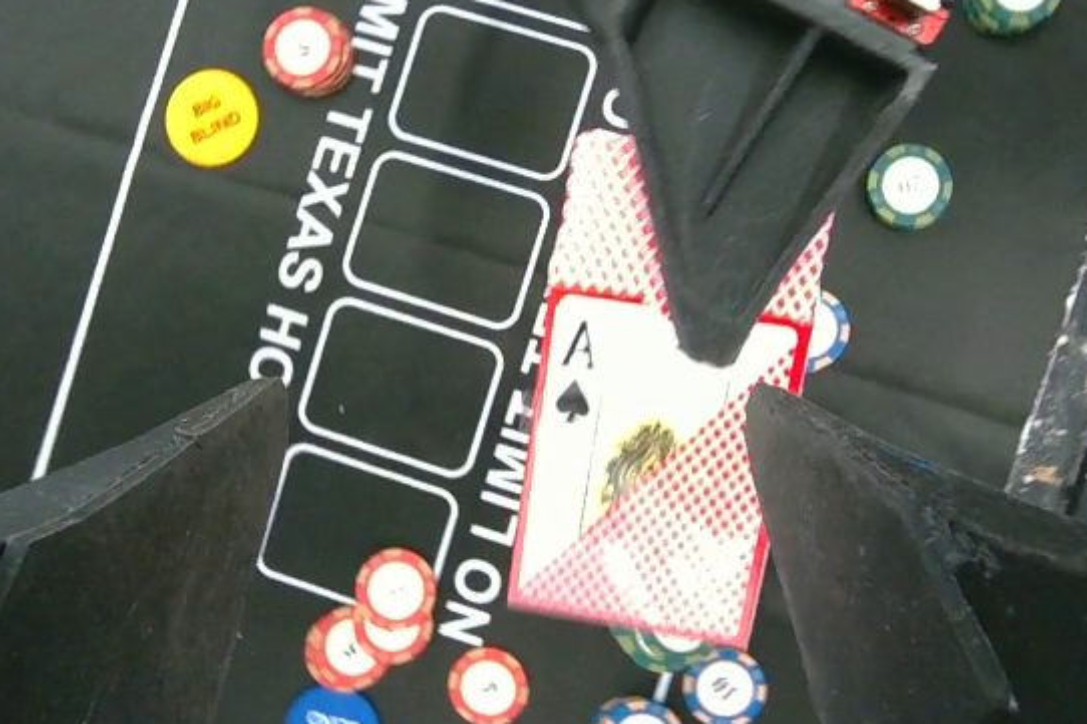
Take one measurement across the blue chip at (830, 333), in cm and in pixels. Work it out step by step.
True span ~ 3.3 cm
Edges: (823, 368), (838, 302)
Span in pixels = sqrt((838 - 823)**2 + (368 - 302)**2) = 68 px
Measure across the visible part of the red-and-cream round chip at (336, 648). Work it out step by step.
True span ~ 3.9 cm
Edges: (320, 621), (360, 688)
Span in pixels = sqrt((360 - 320)**2 + (688 - 621)**2) = 78 px
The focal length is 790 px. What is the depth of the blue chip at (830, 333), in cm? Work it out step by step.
Depth = focal length * true span / span in pixels = 790 * 3.3 / 68 = 38.3 cm
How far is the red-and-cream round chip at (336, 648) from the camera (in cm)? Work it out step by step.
Depth = focal length * true span / span in pixels = 790 * 3.9 / 78 = 39.5 cm
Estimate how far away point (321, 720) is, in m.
0.399
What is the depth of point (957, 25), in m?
0.388
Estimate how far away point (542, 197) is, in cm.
39.9
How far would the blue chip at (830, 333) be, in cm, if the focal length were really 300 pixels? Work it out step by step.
Depth = focal length * true span / span in pixels = 300 * 3.3 / 68 = 14.6 cm
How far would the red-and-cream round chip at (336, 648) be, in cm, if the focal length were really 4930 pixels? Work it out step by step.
Depth = focal length * true span / span in pixels = 4930 * 3.9 / 78 = 246.5 cm
